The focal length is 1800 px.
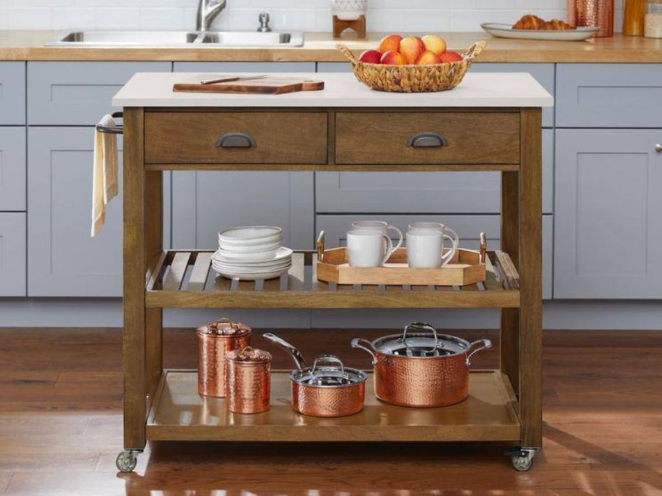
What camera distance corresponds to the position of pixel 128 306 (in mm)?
4308

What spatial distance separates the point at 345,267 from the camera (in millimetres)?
4419

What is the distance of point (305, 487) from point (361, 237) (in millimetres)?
639

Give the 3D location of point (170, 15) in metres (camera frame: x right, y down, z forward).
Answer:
(-0.62, -0.90, 6.96)

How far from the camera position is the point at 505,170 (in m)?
4.23

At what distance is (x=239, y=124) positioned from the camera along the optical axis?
4232 mm

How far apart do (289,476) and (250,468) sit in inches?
4.8

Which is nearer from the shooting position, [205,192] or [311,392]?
[311,392]

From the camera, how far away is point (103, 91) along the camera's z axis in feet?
19.7

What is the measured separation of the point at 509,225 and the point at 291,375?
74cm

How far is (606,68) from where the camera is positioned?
19.6 ft

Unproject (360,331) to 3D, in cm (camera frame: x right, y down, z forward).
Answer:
(10, 29, 631)

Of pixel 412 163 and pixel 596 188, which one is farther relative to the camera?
pixel 596 188

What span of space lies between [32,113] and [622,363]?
2.12m

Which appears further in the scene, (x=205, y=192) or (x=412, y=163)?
(x=205, y=192)

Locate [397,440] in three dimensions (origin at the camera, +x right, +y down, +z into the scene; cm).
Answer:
(16, 47, 439)

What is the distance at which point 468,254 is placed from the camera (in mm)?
4677

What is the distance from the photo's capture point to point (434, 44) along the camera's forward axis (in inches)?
174

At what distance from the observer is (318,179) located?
609 cm

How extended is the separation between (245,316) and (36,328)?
0.74 meters

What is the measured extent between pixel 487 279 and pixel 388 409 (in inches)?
16.4
